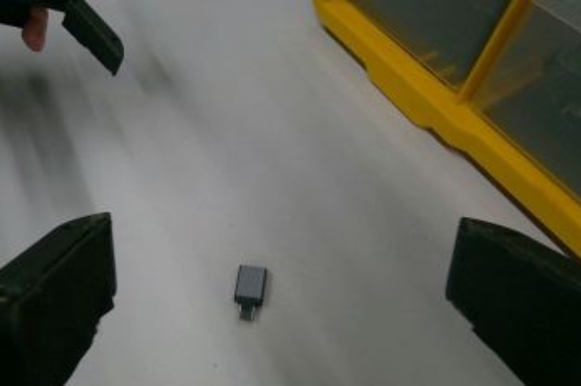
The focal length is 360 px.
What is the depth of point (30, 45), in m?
0.21
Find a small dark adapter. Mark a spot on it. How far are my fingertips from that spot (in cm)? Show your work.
Where the fingertips would meet: pixel (272, 228), depth ~ 11.2 cm
Small dark adapter: pixel (250, 286), depth ~ 18.2 cm
Forward = object depth - fingertip depth = 18.2 - 11.2 = 7.0 cm
Right of the fingertips ~ -0.5 cm
Down from the fingertips ~ 3.4 cm
Total distance = sqrt(forward**2 + right**2 + down**2) = sqrt(7.0**2 + (-0.5)**2 + 3.4**2) = 7.8 cm
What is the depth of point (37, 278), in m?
0.06
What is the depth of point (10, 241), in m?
0.21
